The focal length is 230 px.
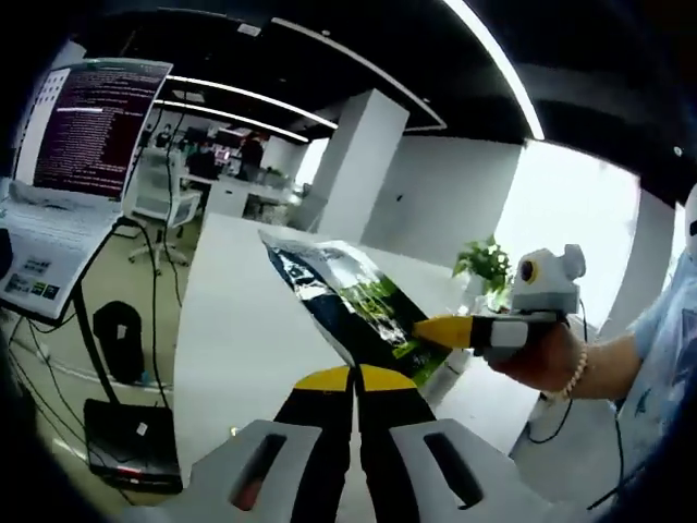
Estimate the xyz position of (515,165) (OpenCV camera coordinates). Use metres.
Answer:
(2.073, -1.225, 2.202)

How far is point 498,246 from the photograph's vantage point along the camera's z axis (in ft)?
3.968

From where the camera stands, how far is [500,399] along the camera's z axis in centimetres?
35.6

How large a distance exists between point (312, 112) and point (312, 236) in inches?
168.41

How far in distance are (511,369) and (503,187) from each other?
116.19 inches

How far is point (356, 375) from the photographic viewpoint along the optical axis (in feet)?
0.339

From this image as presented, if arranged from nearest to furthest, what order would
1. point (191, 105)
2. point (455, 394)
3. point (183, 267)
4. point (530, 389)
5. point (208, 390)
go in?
point (208, 390), point (455, 394), point (530, 389), point (183, 267), point (191, 105)

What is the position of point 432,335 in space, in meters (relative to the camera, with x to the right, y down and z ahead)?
(0.064, 0.058, 0.169)

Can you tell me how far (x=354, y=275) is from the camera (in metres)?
0.210

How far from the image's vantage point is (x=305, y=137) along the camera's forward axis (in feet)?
15.945

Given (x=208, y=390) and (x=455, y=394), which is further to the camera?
(x=455, y=394)

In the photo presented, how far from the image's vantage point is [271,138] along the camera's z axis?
4.584 meters

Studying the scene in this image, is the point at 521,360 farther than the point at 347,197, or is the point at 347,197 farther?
the point at 347,197

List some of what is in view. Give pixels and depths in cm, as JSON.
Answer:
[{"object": "potted plant", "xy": [486, 267], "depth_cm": 114.9}, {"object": "white table", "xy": [223, 327], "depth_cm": 31.8}]

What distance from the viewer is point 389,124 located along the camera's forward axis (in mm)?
2860

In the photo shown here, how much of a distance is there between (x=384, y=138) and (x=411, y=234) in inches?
57.50

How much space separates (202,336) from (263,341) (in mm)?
99

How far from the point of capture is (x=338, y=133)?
3.062 metres
